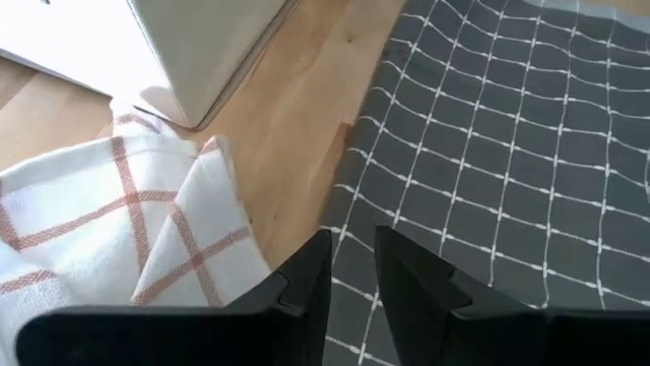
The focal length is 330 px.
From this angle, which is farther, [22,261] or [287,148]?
[287,148]

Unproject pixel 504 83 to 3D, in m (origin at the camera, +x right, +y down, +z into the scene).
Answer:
(0.160, -0.093, 0.296)

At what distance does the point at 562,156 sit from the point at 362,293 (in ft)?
0.66

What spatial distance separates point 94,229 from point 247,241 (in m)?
0.08

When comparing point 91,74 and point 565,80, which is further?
point 565,80

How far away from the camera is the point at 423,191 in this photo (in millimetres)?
247

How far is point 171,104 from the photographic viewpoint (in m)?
0.23

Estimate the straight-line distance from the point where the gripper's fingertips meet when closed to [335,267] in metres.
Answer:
0.12

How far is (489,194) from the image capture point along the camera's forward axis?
249 mm

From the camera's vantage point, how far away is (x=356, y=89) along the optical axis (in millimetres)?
285

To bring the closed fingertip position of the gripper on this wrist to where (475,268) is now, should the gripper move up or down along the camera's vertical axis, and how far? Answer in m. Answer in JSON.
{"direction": "down", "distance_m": 0.038}

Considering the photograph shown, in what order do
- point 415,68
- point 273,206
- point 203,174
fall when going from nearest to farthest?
point 203,174 < point 273,206 < point 415,68

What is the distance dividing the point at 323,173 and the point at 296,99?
0.07m

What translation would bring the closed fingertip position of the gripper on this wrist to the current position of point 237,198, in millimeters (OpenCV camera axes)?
(-66, -11, 94)

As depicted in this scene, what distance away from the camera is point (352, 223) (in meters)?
0.23

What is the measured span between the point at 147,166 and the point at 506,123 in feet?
0.90

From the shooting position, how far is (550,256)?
0.23 metres

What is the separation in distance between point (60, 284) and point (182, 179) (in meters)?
0.08

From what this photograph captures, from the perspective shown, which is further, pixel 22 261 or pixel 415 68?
pixel 415 68

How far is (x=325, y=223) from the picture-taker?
233mm

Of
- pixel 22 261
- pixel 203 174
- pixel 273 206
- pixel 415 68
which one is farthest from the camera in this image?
pixel 415 68

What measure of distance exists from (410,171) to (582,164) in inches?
5.65

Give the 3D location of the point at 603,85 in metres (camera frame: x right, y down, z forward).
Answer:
(0.256, -0.093, 0.302)

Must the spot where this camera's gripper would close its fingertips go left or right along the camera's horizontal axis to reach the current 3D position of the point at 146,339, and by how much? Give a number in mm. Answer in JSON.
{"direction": "left", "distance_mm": 29}

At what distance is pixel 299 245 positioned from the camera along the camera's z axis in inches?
8.89

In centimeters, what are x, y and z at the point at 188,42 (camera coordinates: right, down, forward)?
(-8.8, -9.1, 20.6)

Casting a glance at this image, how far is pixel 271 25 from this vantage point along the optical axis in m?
0.31
